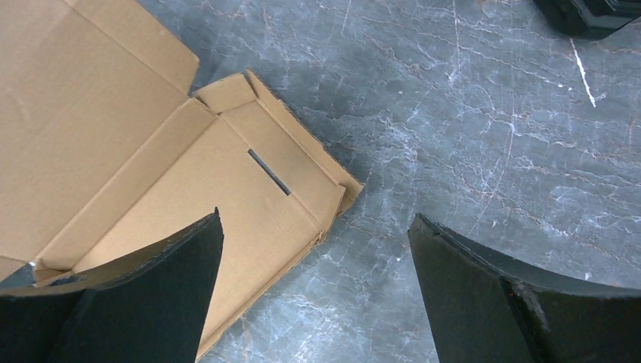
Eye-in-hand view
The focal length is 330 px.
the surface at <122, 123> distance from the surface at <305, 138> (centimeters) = 13.3
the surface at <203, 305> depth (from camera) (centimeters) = 12.3
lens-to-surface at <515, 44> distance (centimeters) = 24.3
